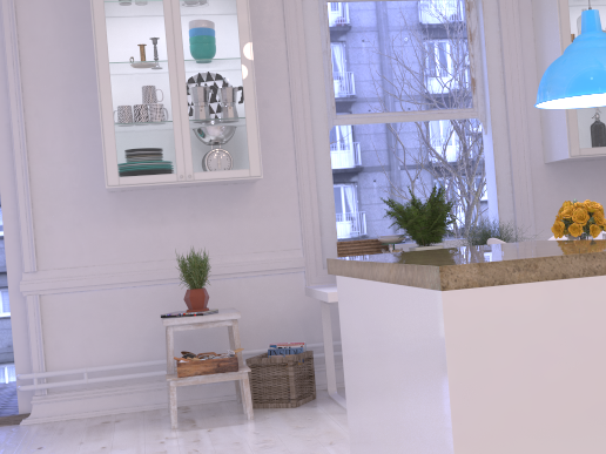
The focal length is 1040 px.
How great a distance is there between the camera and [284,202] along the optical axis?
20.1 feet

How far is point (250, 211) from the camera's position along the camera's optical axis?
6097 mm

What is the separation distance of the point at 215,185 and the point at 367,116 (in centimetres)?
103

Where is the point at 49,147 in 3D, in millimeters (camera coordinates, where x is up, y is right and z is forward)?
(440, -1385, 5938)

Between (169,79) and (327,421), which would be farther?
(169,79)

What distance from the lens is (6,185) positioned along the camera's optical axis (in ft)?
19.5

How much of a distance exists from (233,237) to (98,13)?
4.70ft

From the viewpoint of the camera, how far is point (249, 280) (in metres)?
6.09

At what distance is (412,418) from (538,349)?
1.21 feet

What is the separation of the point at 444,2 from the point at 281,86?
1.20m

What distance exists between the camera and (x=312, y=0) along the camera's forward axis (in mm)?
6211

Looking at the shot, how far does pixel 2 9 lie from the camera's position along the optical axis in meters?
5.90

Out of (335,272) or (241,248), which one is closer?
(335,272)

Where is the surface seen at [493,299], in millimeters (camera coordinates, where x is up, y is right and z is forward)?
(-133, 347, 1874)

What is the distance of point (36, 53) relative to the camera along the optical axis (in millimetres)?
5939

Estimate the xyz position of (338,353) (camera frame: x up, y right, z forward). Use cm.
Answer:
(-74, 21, 609)

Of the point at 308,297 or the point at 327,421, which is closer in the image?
the point at 327,421

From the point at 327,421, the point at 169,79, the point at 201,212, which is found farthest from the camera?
the point at 201,212

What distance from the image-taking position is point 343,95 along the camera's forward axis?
6.34 meters

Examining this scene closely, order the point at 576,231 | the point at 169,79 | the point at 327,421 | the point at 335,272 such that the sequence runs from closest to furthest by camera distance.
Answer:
the point at 335,272 → the point at 576,231 → the point at 327,421 → the point at 169,79

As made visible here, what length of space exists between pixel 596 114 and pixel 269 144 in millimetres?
1929

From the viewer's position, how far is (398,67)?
21.0 feet

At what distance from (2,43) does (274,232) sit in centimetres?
181
